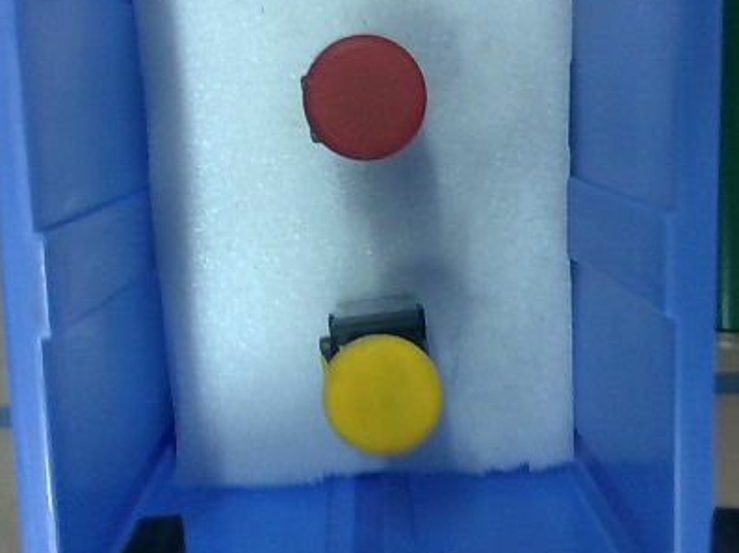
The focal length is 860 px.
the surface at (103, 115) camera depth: 28.2 cm
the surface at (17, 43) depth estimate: 22.6 cm
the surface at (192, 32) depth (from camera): 30.8 cm
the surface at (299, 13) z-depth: 30.9 cm
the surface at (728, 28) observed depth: 30.1 cm
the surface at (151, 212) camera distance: 32.0 cm
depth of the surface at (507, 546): 31.4 cm
